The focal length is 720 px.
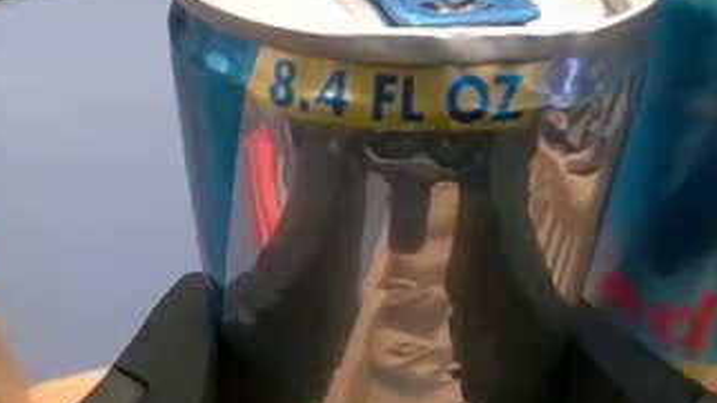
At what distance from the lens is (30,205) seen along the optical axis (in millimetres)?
303

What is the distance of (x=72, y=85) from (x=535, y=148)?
0.369m

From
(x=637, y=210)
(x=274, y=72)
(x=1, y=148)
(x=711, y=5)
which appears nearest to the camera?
(x=274, y=72)

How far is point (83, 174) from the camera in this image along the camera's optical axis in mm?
321

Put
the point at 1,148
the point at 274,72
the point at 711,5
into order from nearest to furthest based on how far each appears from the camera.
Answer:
the point at 274,72, the point at 711,5, the point at 1,148

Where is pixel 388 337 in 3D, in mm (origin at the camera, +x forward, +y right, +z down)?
(78, 3, 15)

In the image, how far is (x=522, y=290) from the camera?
79 millimetres

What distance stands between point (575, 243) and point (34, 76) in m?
0.386

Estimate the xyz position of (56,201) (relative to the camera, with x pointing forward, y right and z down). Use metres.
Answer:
(0.305, -0.130, 0.000)

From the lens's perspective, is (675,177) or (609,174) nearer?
(609,174)

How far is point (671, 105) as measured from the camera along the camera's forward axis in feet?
0.356

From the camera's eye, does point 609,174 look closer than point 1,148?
Yes

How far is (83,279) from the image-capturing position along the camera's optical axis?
26.4cm

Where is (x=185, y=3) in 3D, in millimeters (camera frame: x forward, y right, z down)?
(73, -18, -20)

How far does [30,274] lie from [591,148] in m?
0.245

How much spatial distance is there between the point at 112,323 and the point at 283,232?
0.190 m

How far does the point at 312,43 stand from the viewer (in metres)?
0.066

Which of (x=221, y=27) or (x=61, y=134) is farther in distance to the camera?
(x=61, y=134)

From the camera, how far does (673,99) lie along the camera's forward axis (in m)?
0.108

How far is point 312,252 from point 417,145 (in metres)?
0.016

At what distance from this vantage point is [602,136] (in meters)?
0.075

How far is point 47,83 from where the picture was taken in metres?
0.394
